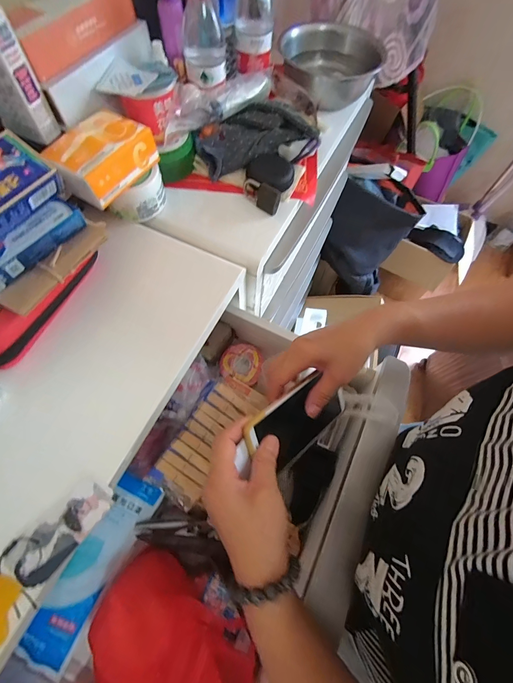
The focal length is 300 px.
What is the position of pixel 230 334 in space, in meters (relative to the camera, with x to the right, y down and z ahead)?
(-0.045, -0.012, 0.525)

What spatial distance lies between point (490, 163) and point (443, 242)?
2.083 ft

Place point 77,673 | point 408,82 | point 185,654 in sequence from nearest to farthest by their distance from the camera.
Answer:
point 185,654, point 77,673, point 408,82

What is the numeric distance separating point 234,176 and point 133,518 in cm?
54.1

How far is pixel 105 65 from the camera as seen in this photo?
405mm

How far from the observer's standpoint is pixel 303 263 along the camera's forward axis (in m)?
1.031

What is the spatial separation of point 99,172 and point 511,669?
0.535 m

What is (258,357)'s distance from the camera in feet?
1.759

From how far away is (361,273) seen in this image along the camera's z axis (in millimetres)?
1171

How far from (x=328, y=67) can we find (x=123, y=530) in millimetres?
898

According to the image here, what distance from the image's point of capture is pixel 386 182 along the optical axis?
42.46 inches

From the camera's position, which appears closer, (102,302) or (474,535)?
(474,535)

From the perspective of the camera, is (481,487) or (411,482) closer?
(481,487)

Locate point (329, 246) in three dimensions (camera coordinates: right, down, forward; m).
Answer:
(0.267, -0.349, 1.106)

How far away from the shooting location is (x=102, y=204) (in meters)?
0.389

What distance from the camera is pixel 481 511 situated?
0.657ft

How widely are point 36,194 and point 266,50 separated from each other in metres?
0.458

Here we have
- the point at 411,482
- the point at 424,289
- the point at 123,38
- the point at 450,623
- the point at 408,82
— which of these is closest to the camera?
the point at 450,623

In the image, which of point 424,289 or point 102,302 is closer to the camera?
point 102,302

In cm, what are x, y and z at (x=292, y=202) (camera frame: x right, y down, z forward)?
(6.2, -23.7, 51.3)

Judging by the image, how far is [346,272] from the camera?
117.3 centimetres

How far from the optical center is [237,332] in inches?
21.12

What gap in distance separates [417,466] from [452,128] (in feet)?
5.643
